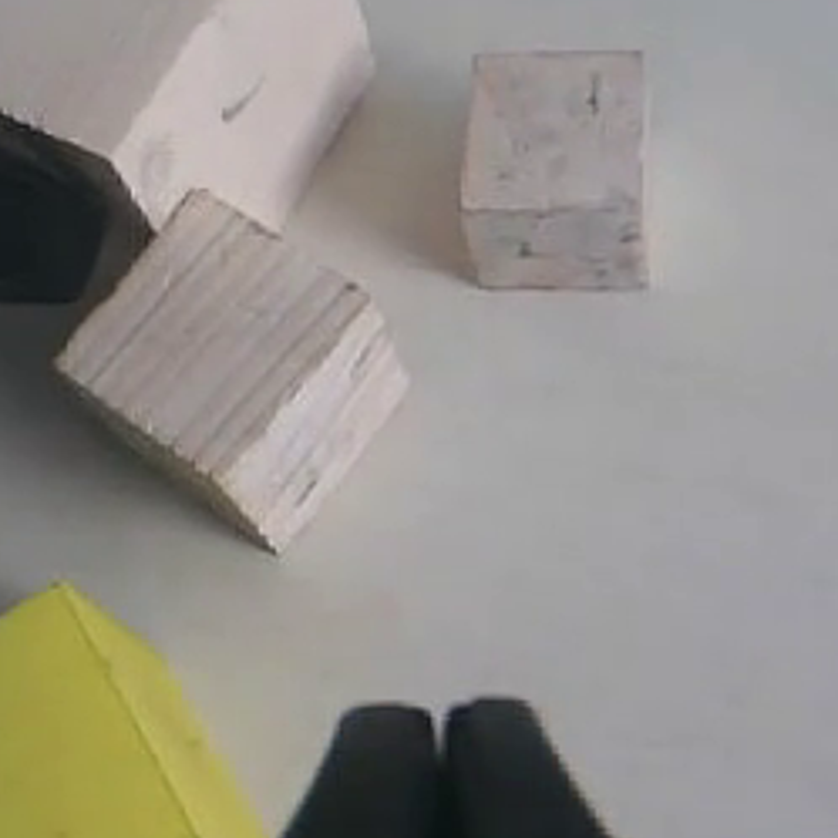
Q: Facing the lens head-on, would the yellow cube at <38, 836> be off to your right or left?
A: right
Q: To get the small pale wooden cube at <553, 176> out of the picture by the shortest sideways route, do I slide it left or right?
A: right
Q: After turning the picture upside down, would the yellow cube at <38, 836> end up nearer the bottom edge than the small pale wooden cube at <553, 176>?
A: no
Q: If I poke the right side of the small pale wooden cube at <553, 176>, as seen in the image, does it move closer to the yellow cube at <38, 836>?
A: yes
